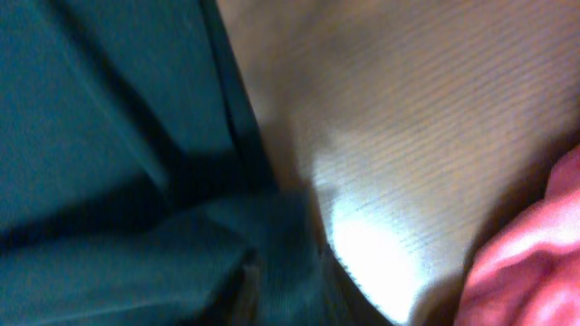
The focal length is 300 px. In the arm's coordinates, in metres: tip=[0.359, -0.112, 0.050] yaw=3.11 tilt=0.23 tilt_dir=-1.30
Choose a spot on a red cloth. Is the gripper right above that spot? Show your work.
Red cloth: at (522, 285)
Going straight down, the gripper lands at: (295, 207)
Gap right in the image ≈ 0.109 m
Gap up in the image ≈ -0.033 m
Image right, in the arm's axes = (cos(yaw), sin(yaw)) = (cos(3.11), sin(3.11)) = (-1.000, 0.032)
Image up, in the arm's axes = (-sin(yaw), cos(yaw)) = (-0.032, -1.000)
Move = gap right × image right + gap up × image up = 0.109 × (-1.000, 0.032) + (-0.033) × (-0.032, -1.000) = (-0.108, 0.036) m
New position = tip + move = (0.359, -0.112) + (-0.108, 0.036) = (0.251, -0.076) m
Distance to move = √((-0.108)² + 0.036²) = 0.114 m
Lined up (within 0.02 m)? 0.114 ≥ 0.02, so no
